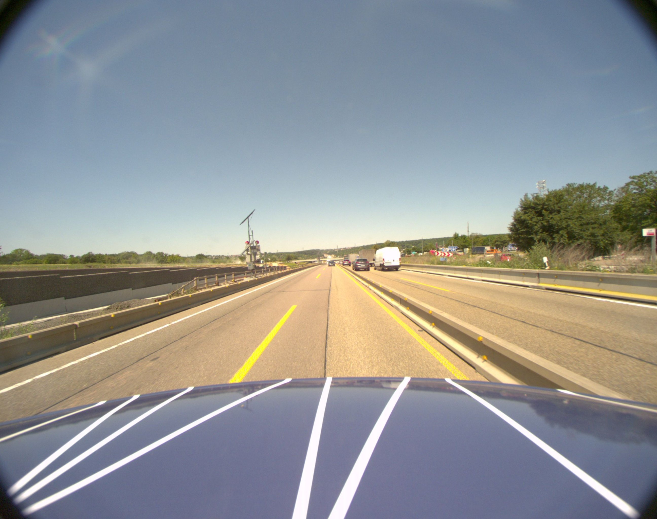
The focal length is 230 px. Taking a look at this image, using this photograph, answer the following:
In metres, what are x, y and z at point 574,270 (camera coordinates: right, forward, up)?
(10.17, 9.58, -0.33)

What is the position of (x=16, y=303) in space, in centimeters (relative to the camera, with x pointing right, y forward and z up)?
(-3575, 2628, -469)

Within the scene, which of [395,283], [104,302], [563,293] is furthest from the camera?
[104,302]

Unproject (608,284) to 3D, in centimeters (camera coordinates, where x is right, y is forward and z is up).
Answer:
(898, 743, -74)

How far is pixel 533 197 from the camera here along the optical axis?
1183 inches

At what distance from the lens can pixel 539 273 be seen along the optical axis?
9.87m

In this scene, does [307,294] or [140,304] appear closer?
[307,294]

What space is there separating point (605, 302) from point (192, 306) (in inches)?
562

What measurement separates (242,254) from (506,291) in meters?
17.8

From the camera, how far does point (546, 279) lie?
957 cm

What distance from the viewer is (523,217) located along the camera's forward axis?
28632 millimetres

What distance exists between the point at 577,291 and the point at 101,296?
170 ft

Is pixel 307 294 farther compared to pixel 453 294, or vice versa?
pixel 307 294

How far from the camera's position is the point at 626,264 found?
8060mm

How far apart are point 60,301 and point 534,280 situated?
4883 centimetres

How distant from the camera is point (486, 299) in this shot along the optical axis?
28.4ft

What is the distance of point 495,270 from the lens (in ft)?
41.2

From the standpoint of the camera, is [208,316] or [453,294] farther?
[453,294]

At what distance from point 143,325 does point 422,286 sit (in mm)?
12353

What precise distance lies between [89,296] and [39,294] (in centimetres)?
555

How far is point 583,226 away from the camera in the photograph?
27118 mm

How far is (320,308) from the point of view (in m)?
7.92

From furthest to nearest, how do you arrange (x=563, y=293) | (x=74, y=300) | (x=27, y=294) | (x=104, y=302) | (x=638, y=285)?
(x=104, y=302) → (x=74, y=300) → (x=27, y=294) → (x=563, y=293) → (x=638, y=285)
